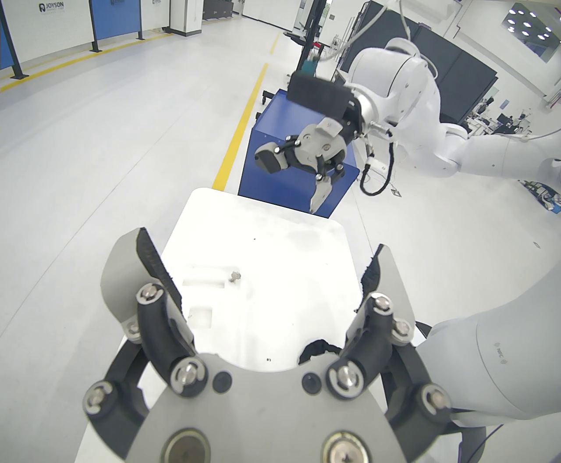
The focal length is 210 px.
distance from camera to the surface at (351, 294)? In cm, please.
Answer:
64.3 cm
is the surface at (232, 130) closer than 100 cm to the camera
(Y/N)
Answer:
N
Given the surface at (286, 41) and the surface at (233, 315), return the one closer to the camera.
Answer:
the surface at (233, 315)
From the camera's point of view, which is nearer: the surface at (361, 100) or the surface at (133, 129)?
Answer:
the surface at (361, 100)
